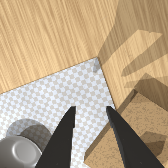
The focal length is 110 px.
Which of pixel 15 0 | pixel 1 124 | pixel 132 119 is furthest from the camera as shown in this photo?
pixel 1 124

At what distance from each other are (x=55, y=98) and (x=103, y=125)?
11.1cm

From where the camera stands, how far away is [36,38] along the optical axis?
8.83 inches

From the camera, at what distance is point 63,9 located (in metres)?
0.210

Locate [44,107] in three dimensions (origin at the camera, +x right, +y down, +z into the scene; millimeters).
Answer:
(-84, 50, 242)

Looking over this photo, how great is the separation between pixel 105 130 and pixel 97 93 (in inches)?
2.76

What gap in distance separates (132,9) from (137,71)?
10.7cm

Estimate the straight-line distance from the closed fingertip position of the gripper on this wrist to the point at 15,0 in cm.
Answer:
24.6

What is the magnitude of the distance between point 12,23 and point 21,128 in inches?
8.70

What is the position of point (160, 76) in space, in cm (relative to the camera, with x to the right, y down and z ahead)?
(13.7, -1.3, 20.6)

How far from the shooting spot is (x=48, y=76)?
0.230 meters

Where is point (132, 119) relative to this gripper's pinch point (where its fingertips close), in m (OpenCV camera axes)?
(0.071, 0.023, 0.018)

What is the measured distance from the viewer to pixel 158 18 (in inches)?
7.59

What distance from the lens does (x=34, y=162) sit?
261mm

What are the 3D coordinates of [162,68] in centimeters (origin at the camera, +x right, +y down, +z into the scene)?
(14.0, -2.8, 20.3)

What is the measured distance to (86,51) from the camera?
0.216m

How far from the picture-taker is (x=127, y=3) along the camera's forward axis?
19.5cm

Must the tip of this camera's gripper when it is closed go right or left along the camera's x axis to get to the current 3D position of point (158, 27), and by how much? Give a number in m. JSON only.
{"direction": "right", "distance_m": 0.116}

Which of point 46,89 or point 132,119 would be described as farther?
point 46,89

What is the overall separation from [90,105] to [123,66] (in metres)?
0.098

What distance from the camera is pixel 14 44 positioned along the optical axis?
23.2 centimetres

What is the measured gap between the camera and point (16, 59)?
0.236 m

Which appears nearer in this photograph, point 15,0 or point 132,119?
point 132,119

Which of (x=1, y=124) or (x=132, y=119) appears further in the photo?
(x=1, y=124)

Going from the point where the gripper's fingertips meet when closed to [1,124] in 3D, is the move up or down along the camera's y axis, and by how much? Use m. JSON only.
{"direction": "down", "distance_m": 0.056}

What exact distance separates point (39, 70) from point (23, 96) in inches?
2.73

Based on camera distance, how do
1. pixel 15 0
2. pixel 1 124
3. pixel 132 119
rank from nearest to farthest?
1. pixel 132 119
2. pixel 15 0
3. pixel 1 124
